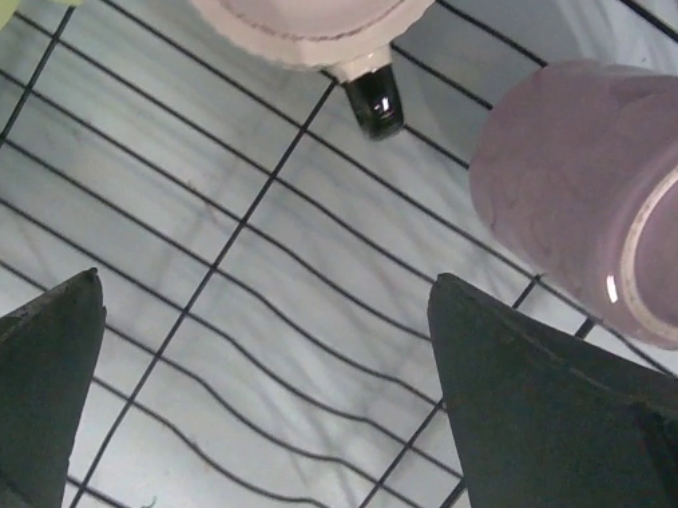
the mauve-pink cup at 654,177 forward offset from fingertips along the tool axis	0.032 meters
